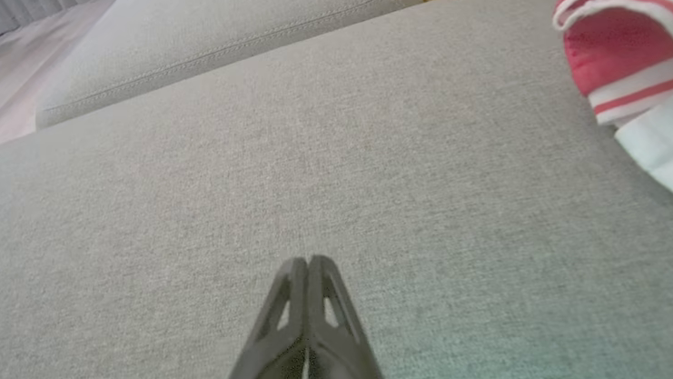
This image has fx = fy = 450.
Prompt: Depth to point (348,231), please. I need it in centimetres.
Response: Roughly 17.9 cm

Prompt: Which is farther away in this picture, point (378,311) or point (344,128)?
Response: Point (344,128)

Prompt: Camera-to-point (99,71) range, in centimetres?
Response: Roughly 59.0 cm

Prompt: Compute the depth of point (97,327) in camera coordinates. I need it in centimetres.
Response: Roughly 17.2 cm

